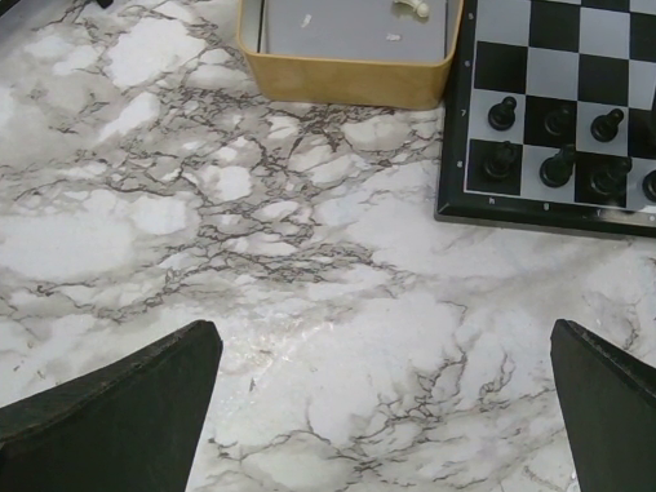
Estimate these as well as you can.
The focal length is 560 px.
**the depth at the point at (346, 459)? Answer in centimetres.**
I'd say 30.5cm.

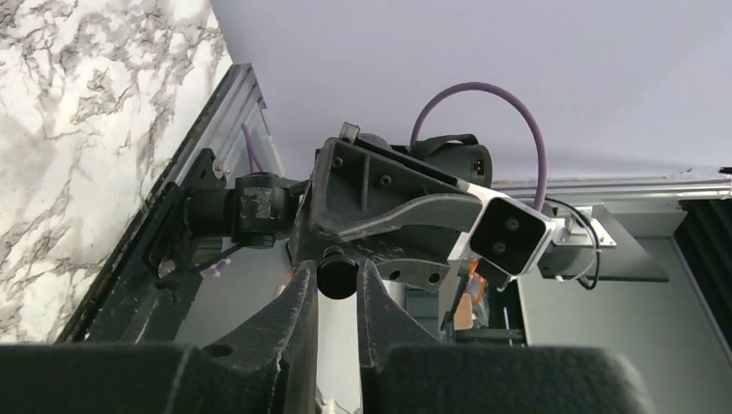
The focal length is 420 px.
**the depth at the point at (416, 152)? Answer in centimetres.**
I'd say 33.2cm.

